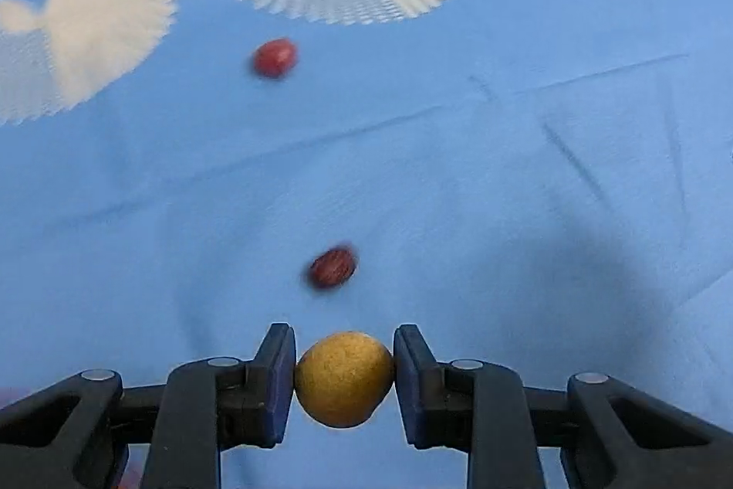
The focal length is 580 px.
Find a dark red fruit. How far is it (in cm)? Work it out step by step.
Position in the image: (332, 269)
Opposite edges: (310, 283), (355, 253)
Size in the image = √((355 − 310)² + (283 − 253)²) = 54 px
Real size ≈ 3.2 cm
Depth = focal length × real size ÷ size in the image = 580 × 3.2 ÷ 54 = 34.4 cm
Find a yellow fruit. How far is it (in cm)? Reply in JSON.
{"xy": [345, 375], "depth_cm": 12.5}
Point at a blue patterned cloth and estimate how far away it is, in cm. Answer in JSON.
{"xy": [48, 175], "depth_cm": 36.4}
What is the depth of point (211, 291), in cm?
33.3
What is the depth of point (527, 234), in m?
0.376
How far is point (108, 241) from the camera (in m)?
0.343
